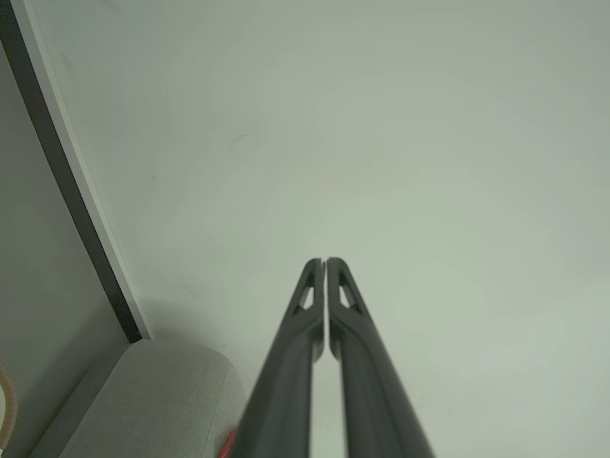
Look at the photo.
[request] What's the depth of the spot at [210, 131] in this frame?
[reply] 56.2 cm
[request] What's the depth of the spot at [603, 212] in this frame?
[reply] 60.3 cm
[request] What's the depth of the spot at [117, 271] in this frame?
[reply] 71.0 cm
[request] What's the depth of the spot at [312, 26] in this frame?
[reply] 47.9 cm
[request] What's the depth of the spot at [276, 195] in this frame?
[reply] 61.6 cm
